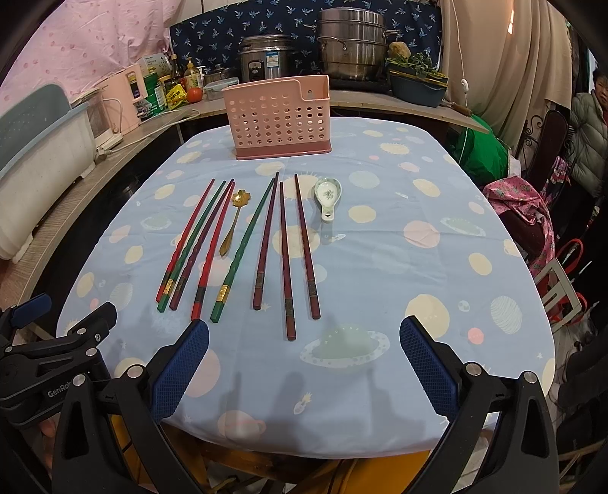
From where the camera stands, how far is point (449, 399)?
5.8cm

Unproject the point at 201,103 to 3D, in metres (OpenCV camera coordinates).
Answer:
(-0.426, -0.618, 0.746)

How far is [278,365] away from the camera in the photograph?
0.179 metres

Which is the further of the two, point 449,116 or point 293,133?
point 449,116

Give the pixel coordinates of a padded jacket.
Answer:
[587, 133]

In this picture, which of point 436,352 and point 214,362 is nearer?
point 436,352

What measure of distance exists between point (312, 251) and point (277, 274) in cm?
4.6

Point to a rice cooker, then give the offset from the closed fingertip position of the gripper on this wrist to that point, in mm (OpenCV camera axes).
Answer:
(270, 63), offset (-145, -818, 585)

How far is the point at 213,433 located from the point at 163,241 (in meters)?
0.249

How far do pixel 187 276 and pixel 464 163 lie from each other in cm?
106.3

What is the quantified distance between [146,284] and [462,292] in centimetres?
36.1

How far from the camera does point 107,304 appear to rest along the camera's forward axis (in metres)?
0.126

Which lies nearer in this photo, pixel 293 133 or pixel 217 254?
pixel 217 254

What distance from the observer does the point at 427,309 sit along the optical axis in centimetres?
20.1

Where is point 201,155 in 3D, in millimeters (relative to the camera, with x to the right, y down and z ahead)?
(-235, -227, 462)

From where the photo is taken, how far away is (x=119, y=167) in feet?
1.226

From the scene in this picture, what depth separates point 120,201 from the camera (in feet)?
1.735

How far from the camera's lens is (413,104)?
656 mm

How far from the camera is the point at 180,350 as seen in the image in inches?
3.08
